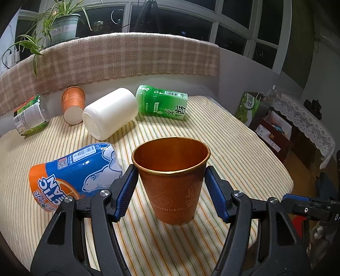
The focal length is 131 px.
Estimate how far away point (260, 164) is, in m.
0.230
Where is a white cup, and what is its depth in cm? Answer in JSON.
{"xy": [110, 113], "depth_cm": 20.4}
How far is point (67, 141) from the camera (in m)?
0.208
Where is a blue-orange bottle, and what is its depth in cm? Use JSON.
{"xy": [74, 173], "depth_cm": 10.8}
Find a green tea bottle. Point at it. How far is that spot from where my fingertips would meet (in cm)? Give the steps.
Where the fingertips would meet: pixel (170, 168), depth ≈ 13.1 cm
Green tea bottle: pixel (164, 101), depth ≈ 27.9 cm
Ahead = object depth − fingertip depth = 27.9 − 13.1 = 14.8 cm
Right of the fingertips ≈ -1.4 cm
Down from the fingertips ≈ -10.6 cm
Distance = √(ahead² + right² + down²) = √(14.8² + (-1.4)² + (-10.6)²) = 18.3 cm
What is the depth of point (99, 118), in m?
0.188
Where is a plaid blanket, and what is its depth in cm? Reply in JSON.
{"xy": [119, 57], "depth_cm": 28.9}
